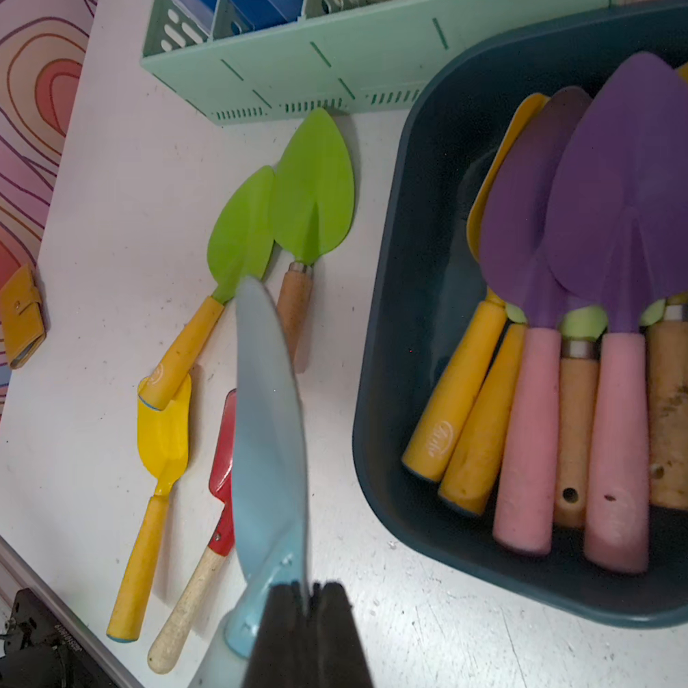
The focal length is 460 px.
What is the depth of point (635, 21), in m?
0.20
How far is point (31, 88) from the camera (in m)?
0.60
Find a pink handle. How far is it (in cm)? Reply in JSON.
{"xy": [619, 447], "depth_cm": 21.1}
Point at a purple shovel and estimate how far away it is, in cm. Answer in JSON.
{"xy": [513, 262], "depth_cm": 24.7}
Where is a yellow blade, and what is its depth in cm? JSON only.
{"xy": [163, 427], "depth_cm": 40.8}
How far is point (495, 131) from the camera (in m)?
0.28
